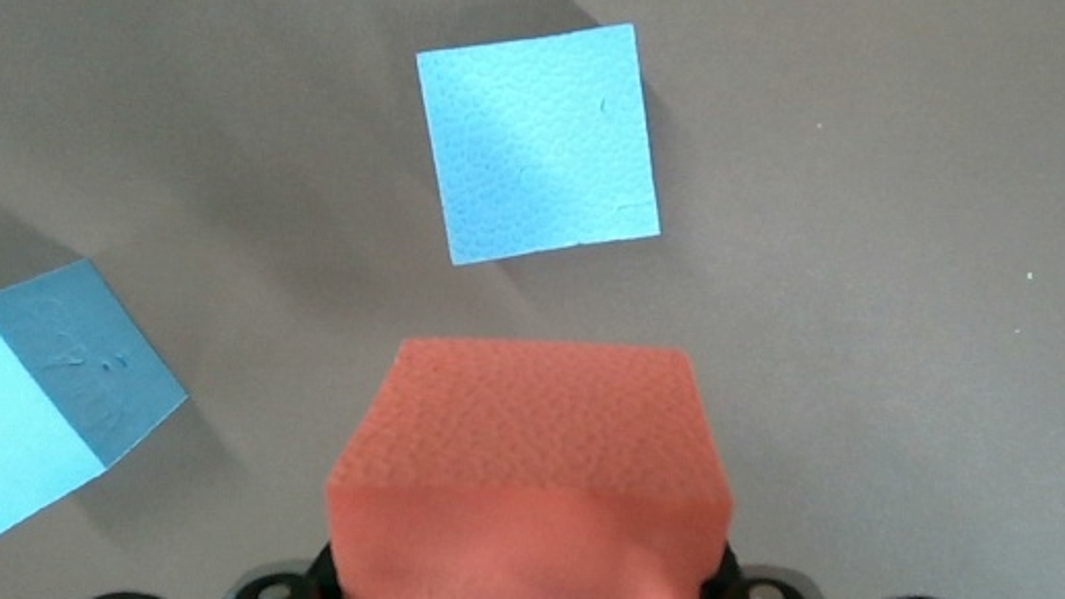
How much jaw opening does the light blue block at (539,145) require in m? roughly 0.060m
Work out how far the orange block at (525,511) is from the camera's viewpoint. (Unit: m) roughly 0.115m
